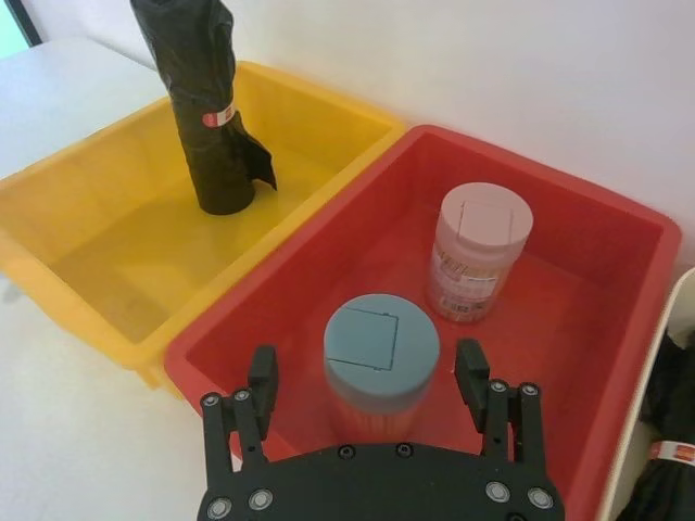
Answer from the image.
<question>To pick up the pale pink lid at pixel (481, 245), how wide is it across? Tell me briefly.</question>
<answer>Probably around 4.7cm.</answer>
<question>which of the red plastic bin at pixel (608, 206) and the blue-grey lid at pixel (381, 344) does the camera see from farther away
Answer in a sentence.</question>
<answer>The farther one is the red plastic bin.</answer>
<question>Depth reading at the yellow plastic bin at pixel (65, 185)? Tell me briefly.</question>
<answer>29.6cm, roughly.</answer>
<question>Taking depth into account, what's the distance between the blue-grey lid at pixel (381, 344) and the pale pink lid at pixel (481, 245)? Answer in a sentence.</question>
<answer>That's roughly 8.1cm.</answer>
